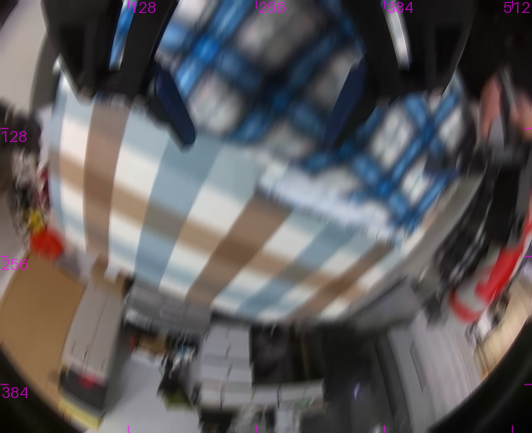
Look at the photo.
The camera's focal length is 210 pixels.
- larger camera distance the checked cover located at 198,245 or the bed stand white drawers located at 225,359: the bed stand white drawers
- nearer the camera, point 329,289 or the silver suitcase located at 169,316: point 329,289
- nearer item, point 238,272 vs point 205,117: point 205,117
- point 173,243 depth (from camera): 30.9 centimetres
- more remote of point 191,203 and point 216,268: point 216,268
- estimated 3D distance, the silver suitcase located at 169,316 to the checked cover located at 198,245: 80.5 centimetres
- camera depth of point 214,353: 98.2 centimetres
